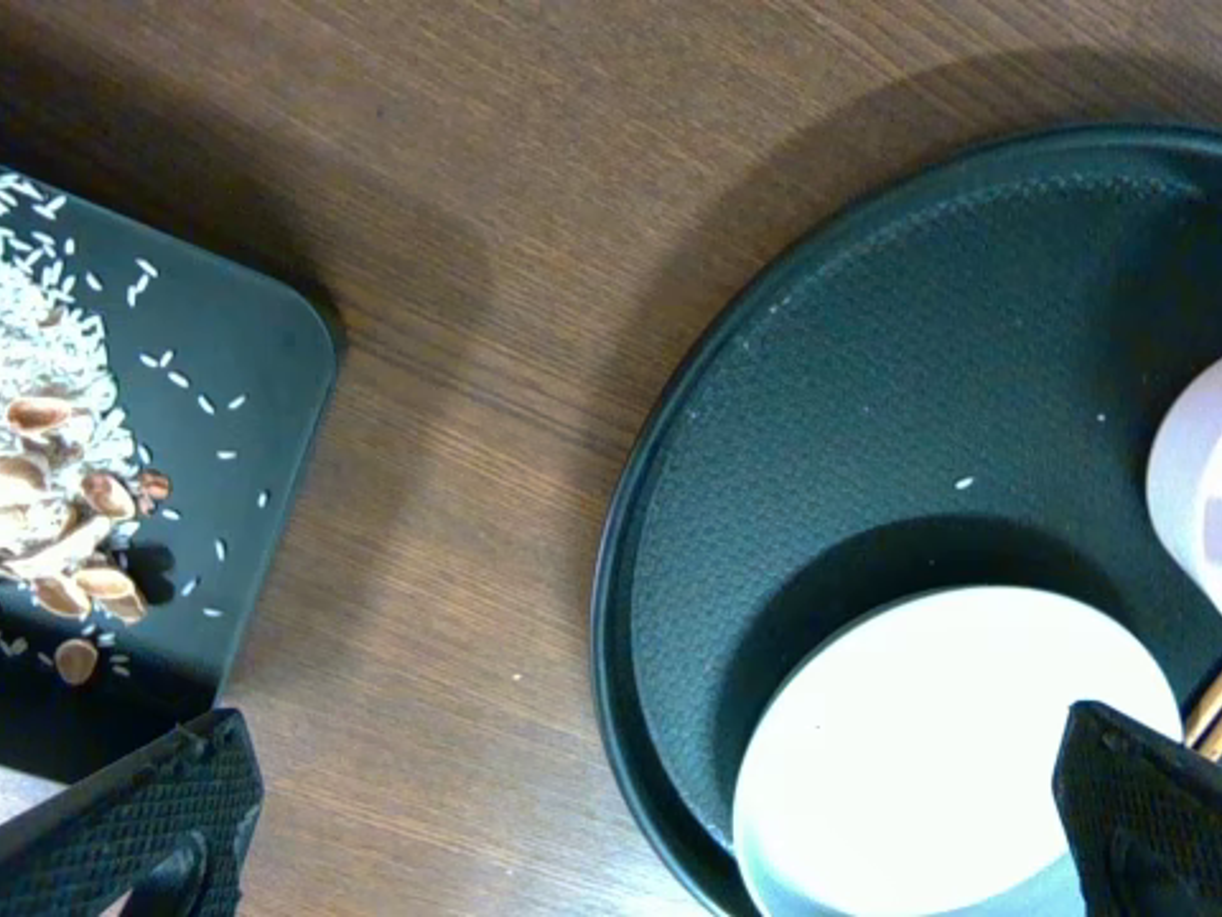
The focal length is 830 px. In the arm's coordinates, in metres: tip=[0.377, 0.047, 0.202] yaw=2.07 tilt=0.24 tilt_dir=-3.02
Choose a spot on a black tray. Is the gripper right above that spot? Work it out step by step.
Black tray: pixel (976, 334)
Where the gripper would land: (610, 417)
Offset right in the picture: about 0.135 m
Offset up in the picture: about 0.031 m
Picture right, in the arm's axes = (cos(yaw), sin(yaw)) = (cos(2.07), sin(2.07)) = (-0.479, 0.878)
Picture up, in the arm's axes = (-sin(yaw), cos(yaw)) = (-0.878, -0.479)
Move = offset right * picture right + offset up * picture up = 0.135 * (-0.479, 0.878) + 0.031 * (-0.878, -0.479) = (-0.092, 0.104) m
Goal = tip + move = (0.377, 0.047) + (-0.092, 0.104) = (0.285, 0.151) m
Distance to move = sqrt((-0.092)^2 + 0.104^2) = 0.139 m
Lined up (within 0.02 m)? 0.139 >= 0.02, so no
